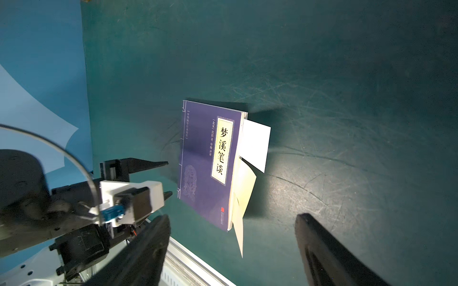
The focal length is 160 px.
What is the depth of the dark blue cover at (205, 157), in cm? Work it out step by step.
Actual size ≈ 18.2 cm
Edge pixels: (199, 213), (212, 105)
Size in pixels = sqrt((212 - 199)^2 + (213 - 105)^2) = 109 px
Distance from the camera = focal length * actual size / size in pixels = 160 * 18.2 / 109 = 26.7 cm
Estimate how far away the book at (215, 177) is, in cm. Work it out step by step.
Actual size ≈ 18.6 cm
Edge pixels: (207, 220), (229, 108)
Size in pixels = sqrt((229 - 207)^2 + (220 - 108)^2) = 114 px
Distance from the camera = focal length * actual size / size in pixels = 160 * 18.6 / 114 = 26.1 cm
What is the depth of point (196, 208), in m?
0.295
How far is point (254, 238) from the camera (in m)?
0.246
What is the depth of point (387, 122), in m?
0.156
